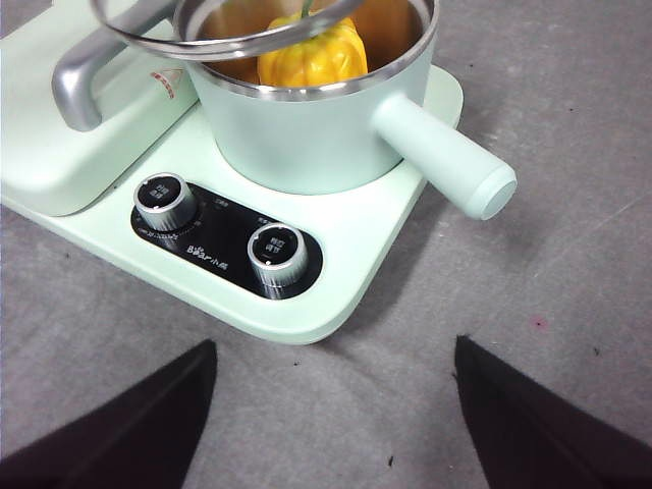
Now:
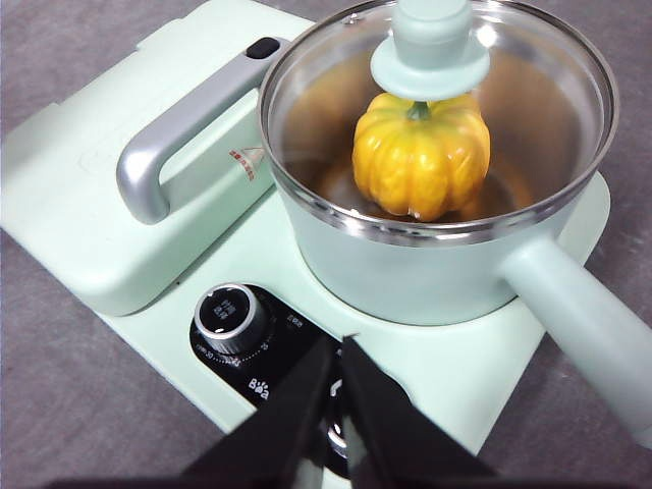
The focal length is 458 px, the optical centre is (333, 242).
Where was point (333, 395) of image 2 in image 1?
[256, 238]
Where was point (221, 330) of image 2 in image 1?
[158, 206]
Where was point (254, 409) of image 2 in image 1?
[195, 266]
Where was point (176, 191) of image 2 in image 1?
[106, 104]
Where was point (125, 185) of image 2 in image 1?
[61, 95]
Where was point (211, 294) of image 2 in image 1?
[146, 183]
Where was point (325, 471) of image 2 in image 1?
[255, 297]
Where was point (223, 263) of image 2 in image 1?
[154, 168]
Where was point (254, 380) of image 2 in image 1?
[191, 247]
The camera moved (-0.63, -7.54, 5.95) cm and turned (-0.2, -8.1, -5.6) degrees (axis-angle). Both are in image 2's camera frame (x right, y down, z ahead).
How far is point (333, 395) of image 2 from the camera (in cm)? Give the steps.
Same point in image 1: (256, 238)
Lens distortion: small
Corrected for the turn = (256, 238) rotated by (0.2, 8.1, 5.6) degrees = (322, 232)
Parallax in y = 232 - 395 = -163 px
Pixels from centre = 232 - 242 = -10 px
Depth = (focal length * move down - pixels from centre * move ahead) / parallax = (458 * (-7.54) - (-10) * 5.95) / (-163) = (-3453.32 - (-59.5)) / (-163) = -3393.82 / (-163) = 20.8 cm
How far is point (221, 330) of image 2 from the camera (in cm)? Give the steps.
Same point in image 1: (158, 206)
Lens distortion: small
Corrected for the turn = (158, 206) rotated by (0.2, 8.1, 5.6) degrees = (233, 193)
Parallax in y = 193 - 330 = -137 px
Pixels from centre = 193 - 242 = -49 px
Depth = (focal length * move down - pixels from centre * move ahead) / parallax = (458 * (-7.54) - (-49) * 5.95) / (-137) = (-3453.32 - (-291.55)) / (-137) = -3161.77 / (-137) = 23.1 cm
